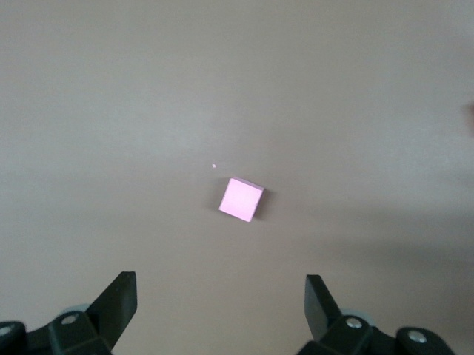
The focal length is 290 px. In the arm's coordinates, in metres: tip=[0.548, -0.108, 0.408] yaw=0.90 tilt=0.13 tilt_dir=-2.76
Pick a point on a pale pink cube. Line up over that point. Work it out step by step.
Pale pink cube: pixel (242, 199)
Where the gripper would land: (257, 206)
Offset right in the picture ≈ -0.025 m
Offset up in the picture ≈ 0.020 m
Picture right, in the arm's axes = (cos(yaw), sin(yaw)) = (cos(0.90), sin(0.90)) = (0.622, 0.783)
Picture up, in the arm's axes = (-sin(yaw), cos(yaw)) = (-0.783, 0.622)
Move = offset right × picture right + offset up × picture up = -0.025 × (0.622, 0.783) + 0.020 × (-0.783, 0.622) = (-0.031, -0.007) m
New position = tip + move = (0.548, -0.108) + (-0.031, -0.007) = (0.517, -0.115) m
Distance to move = √((-0.031)² + (-0.007)²) = 0.032 m
Already lined up (within 0.02 m)? 0.032 ≥ 0.02, so no
